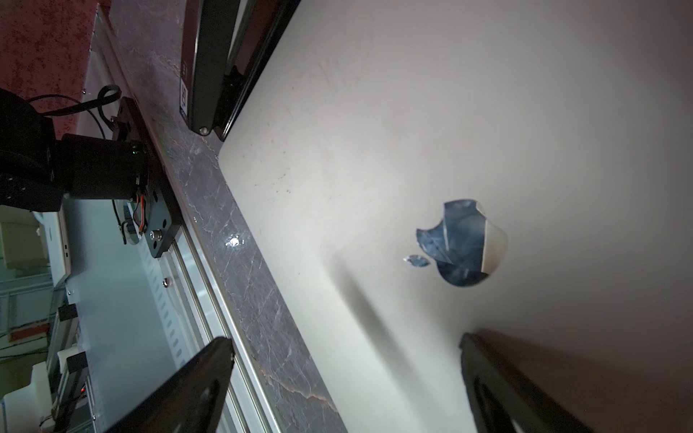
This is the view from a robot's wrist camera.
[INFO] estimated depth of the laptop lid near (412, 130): 4.4 inches
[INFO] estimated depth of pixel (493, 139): 3.7 inches
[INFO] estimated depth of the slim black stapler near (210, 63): 6.1 inches
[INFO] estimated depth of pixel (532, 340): 3.7 inches
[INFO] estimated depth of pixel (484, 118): 3.7 inches
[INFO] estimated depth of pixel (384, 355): 5.0 inches
